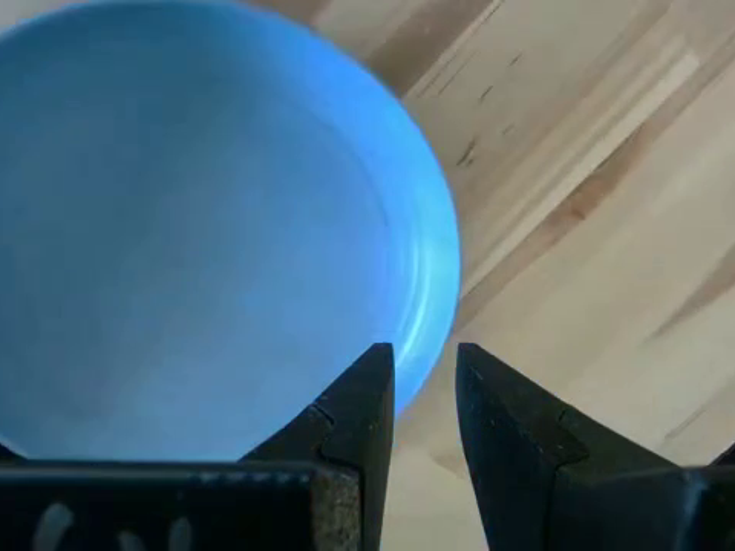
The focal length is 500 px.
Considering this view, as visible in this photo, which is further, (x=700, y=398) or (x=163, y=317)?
(x=700, y=398)

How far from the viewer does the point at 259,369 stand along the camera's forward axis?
23.0cm

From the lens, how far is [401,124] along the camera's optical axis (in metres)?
0.18

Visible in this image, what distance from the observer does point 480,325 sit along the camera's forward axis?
0.818 feet

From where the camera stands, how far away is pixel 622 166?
228 millimetres

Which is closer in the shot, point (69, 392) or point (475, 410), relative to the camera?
point (475, 410)

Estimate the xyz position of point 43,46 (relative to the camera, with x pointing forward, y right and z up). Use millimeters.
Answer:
(153, -98, 69)

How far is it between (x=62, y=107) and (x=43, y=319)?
3.24 inches

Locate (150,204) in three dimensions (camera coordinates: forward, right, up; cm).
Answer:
(20.1, -8.6, 2.8)

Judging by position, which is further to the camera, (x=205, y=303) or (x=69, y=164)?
(x=205, y=303)

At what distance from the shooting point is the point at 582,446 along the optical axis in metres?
0.06

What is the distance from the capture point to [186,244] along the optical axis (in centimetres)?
20.9

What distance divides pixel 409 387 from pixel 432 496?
110 mm

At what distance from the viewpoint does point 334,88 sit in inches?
7.10

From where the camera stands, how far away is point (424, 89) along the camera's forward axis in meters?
0.20

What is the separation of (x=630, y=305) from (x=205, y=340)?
0.22 meters

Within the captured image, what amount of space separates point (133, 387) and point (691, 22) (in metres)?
0.29

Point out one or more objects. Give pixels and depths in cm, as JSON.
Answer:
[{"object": "blue plate", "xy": [153, 230], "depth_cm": 20.4}]
